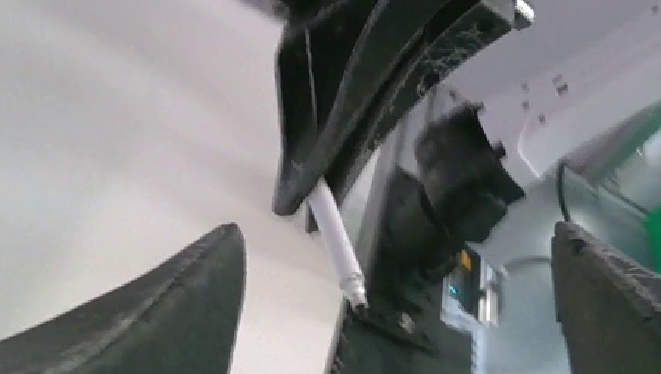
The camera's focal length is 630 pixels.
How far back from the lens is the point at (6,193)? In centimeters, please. 44.5 cm
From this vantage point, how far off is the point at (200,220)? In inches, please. 19.8 in
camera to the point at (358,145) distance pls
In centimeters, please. 26.1 cm
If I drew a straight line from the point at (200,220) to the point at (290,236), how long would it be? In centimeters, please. 7.5 cm
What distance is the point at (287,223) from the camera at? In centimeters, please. 54.3 cm
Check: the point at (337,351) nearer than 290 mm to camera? no
